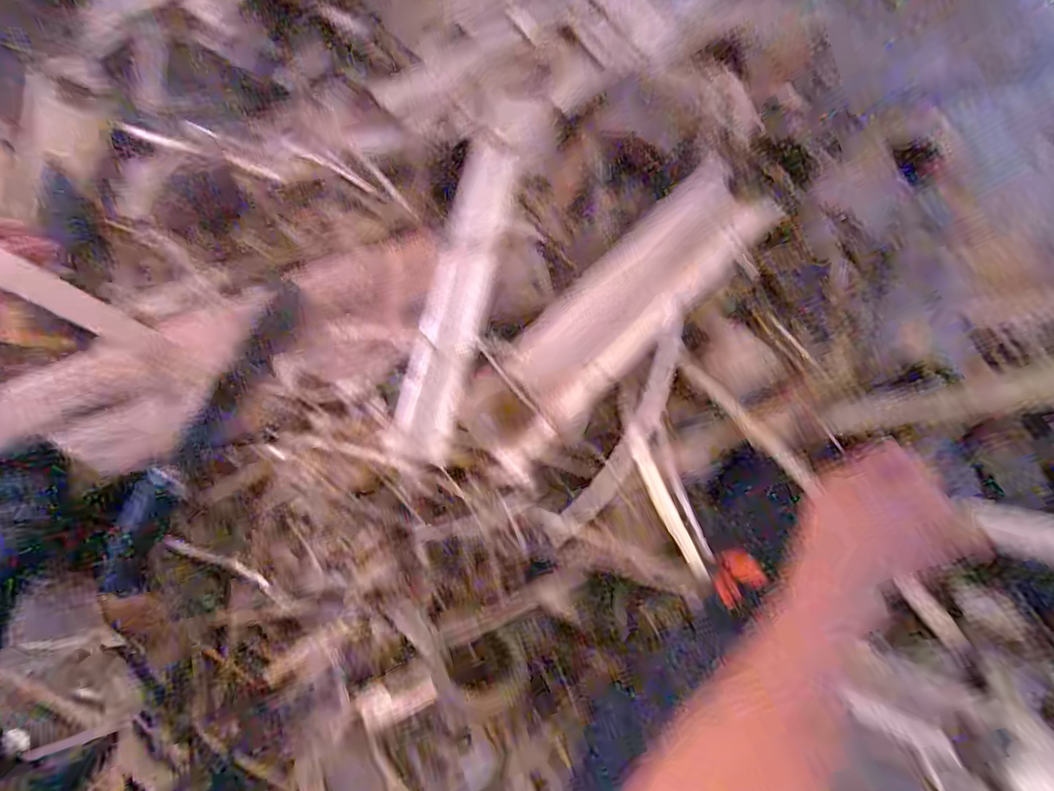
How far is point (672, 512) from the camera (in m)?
0.482
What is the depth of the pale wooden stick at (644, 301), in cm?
52.9
